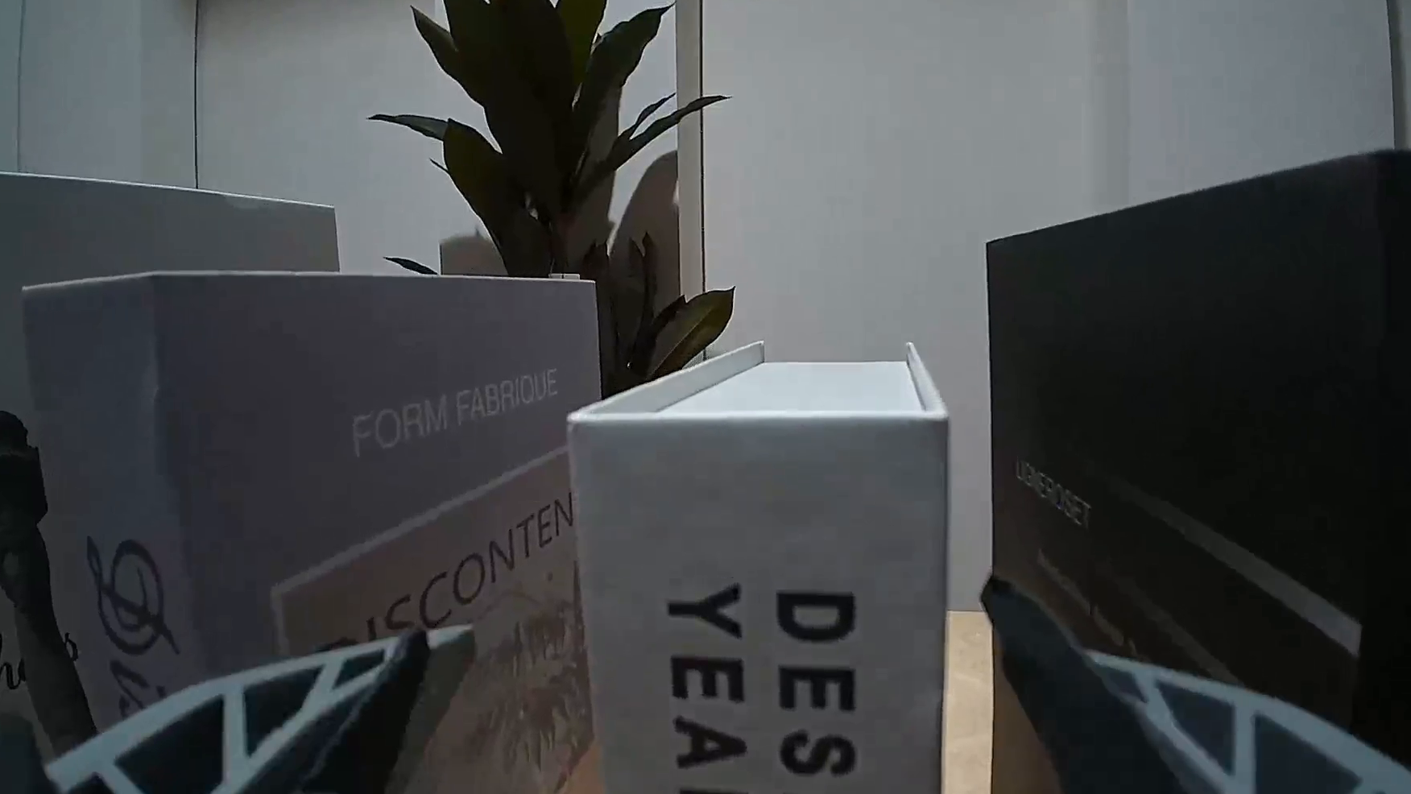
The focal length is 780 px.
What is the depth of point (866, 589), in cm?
9.0
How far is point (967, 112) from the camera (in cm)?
150.5
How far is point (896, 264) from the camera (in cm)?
157.5
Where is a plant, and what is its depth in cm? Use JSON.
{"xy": [527, 59], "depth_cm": 114.9}
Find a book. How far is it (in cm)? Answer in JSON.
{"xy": [764, 503], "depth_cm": 9.0}
